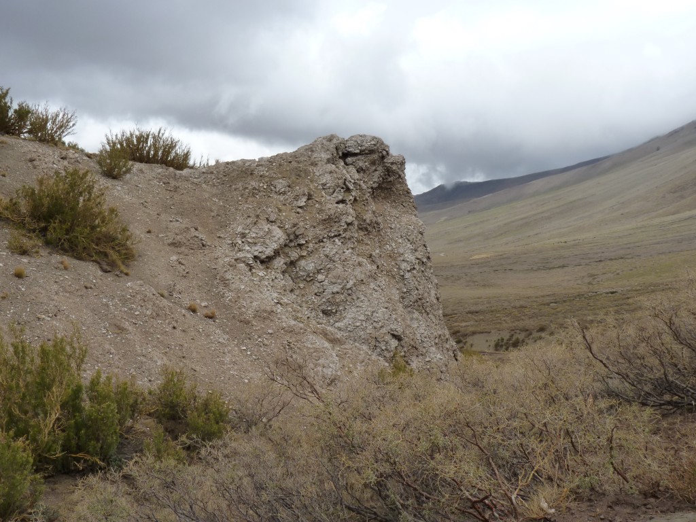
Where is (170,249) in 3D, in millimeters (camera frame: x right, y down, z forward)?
(-4227, -283, 12133)

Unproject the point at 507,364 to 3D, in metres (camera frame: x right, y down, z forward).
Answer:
(3.52, 2.29, 11.28)

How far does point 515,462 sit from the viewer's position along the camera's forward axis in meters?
5.74

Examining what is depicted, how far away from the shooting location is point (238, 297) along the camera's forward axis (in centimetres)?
1152

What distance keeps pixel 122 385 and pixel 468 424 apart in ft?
15.7

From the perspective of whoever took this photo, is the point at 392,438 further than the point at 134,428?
No

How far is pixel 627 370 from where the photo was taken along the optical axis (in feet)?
30.3

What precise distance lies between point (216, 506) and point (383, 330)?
7.51 meters

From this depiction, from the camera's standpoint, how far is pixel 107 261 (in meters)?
10.6

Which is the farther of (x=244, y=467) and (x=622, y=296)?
(x=622, y=296)

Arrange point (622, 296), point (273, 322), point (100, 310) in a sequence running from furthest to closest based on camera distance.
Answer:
point (622, 296)
point (273, 322)
point (100, 310)

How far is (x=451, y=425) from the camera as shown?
619 cm

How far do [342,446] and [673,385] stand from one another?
609 centimetres

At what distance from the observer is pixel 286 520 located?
17.3 ft

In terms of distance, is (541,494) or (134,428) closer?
(541,494)

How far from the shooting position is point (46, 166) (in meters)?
12.6

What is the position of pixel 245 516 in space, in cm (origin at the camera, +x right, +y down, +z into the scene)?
(-109, 272, 542)

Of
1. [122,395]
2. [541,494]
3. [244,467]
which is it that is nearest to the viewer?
[541,494]

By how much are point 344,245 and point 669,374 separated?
7767 millimetres

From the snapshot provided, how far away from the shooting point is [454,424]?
6199 millimetres

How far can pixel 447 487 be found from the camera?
5297 mm

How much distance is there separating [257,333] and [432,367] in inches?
199

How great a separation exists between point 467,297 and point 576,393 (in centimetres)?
5876
